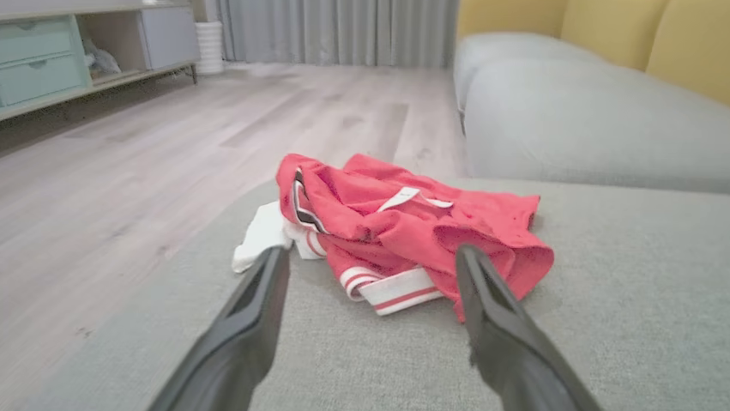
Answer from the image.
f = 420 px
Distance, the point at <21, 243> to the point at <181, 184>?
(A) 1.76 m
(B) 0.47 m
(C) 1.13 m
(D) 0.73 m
B

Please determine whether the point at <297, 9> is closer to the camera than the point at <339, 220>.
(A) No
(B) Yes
A

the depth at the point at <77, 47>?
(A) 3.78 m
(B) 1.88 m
B

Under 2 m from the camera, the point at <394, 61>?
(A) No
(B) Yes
A

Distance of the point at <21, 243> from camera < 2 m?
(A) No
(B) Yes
B

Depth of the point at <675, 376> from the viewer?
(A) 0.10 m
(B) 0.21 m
B

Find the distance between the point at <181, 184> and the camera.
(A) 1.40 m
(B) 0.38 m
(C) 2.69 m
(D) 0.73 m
A

